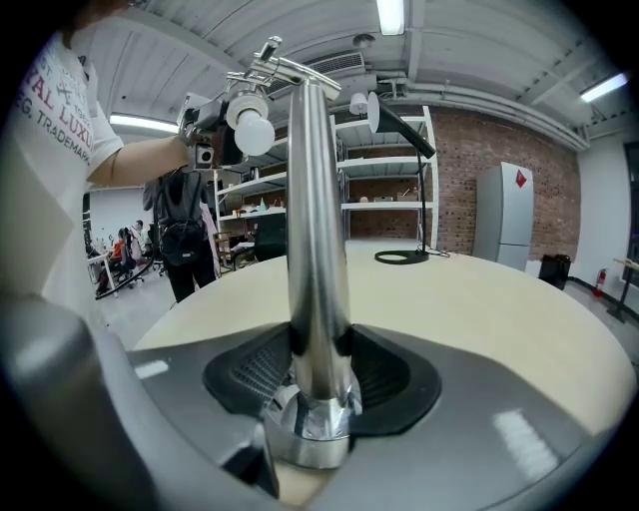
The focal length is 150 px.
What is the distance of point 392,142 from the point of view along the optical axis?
4.985ft

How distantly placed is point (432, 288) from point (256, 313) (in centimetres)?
35.3

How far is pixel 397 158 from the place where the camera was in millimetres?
1120

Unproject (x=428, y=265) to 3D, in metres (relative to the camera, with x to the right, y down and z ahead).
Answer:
(0.333, 0.044, 0.420)

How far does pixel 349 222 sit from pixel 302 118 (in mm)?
1968

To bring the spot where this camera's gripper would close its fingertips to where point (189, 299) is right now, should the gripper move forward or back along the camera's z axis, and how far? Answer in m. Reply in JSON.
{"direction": "forward", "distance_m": 0.145}

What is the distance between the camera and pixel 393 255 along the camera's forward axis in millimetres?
544

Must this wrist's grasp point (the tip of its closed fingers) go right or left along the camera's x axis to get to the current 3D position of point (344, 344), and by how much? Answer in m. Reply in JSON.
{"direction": "right", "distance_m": 0.020}

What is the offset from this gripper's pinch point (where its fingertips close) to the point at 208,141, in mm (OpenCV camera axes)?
(-198, -250, 84)

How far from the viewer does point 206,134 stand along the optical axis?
0.579ft

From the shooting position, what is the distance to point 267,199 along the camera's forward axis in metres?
2.32

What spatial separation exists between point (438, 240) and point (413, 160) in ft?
3.60

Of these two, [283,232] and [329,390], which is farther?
[283,232]

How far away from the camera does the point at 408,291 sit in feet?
0.92

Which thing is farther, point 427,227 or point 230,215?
point 230,215

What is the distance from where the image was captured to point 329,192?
0.07m

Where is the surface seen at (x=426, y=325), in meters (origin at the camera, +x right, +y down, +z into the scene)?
(0.148, 0.106, 0.179)

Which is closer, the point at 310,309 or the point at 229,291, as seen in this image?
the point at 310,309

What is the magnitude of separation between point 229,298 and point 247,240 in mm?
2238

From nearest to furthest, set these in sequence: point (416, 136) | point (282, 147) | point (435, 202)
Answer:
point (416, 136) < point (435, 202) < point (282, 147)

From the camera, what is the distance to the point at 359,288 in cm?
30.8

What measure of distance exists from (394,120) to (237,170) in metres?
2.53

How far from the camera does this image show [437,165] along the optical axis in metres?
1.45

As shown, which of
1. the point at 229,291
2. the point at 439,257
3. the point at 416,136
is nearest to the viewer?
the point at 229,291

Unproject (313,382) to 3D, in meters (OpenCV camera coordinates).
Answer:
(-0.007, 0.089, 0.083)

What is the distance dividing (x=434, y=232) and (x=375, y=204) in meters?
0.58

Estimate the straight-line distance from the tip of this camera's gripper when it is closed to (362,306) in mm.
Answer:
160
